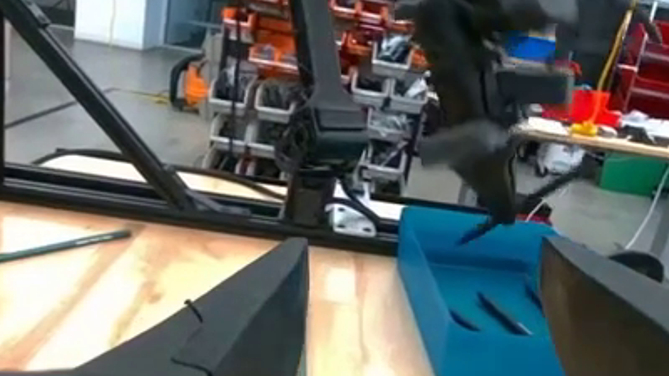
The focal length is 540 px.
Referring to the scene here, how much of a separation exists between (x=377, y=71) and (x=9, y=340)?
1.913 metres

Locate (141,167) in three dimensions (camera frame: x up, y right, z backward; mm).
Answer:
(22, -208, -599)

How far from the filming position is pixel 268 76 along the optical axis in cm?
218.3

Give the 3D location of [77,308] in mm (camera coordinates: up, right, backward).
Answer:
(-96, -204, -449)

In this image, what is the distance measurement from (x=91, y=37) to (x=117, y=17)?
0.324 metres

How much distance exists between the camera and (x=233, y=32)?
222.2cm

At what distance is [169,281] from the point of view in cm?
50.8

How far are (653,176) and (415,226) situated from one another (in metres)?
4.102

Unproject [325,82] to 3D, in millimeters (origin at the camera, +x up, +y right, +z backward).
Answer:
(118, -9, -601)

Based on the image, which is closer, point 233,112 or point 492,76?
point 492,76

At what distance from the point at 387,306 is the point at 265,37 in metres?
1.870

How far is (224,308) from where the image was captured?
76 millimetres

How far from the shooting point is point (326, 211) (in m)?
0.654

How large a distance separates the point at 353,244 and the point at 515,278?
195 mm

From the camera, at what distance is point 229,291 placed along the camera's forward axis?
0.265 ft

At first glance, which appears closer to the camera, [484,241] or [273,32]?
[484,241]

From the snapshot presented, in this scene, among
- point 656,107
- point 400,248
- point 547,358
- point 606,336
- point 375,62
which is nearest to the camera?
point 606,336

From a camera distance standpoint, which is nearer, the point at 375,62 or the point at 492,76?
the point at 492,76

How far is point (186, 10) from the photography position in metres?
5.214

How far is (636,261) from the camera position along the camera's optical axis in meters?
0.638

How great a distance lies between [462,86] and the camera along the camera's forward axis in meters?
0.439

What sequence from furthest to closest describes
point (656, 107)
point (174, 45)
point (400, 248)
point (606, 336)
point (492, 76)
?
point (174, 45) > point (656, 107) > point (400, 248) > point (492, 76) > point (606, 336)

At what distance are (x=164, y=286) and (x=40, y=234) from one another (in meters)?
0.153
